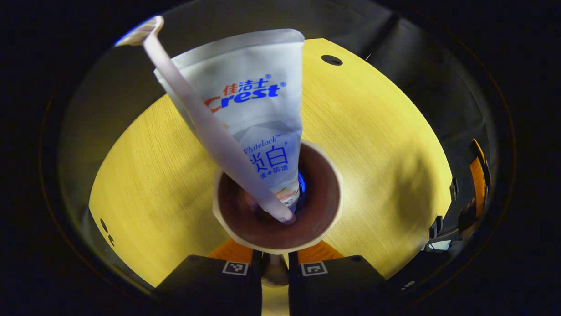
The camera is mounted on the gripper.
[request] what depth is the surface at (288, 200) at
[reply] About 9.6cm
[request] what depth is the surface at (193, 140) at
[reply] About 19.7cm
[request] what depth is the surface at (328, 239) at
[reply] About 17.6cm
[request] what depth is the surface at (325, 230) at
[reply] About 7.3cm
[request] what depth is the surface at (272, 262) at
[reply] About 7.4cm
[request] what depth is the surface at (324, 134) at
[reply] About 21.5cm
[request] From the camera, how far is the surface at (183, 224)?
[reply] About 16.4cm
